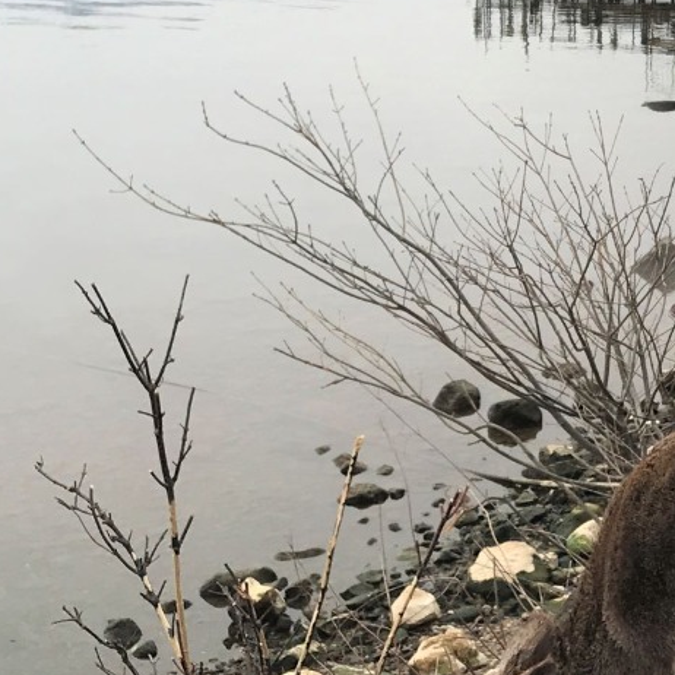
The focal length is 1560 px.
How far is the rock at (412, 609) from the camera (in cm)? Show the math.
Edges: (390, 608), (440, 608)
Actual size ≈ 38.2 cm
Size in the image = 440 - 390 = 50 px
Distance from the camera = focal length · actual size / size in the image = 1560 · 38.2 / 50 = 1191.8 cm
